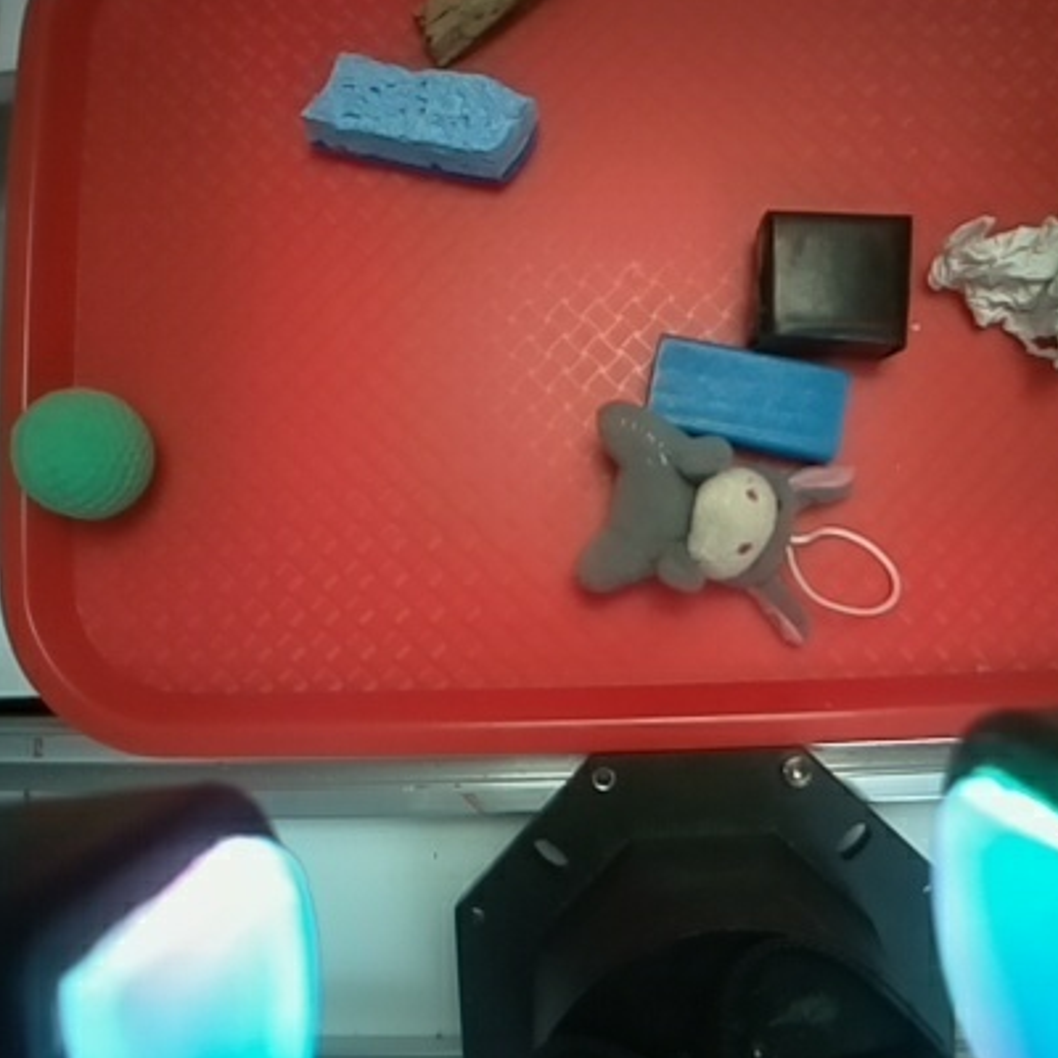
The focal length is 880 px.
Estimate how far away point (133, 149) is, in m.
0.280
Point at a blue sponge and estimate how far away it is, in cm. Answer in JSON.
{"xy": [421, 117], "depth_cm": 26.6}
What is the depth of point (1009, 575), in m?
0.275
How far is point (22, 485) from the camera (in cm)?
25.0
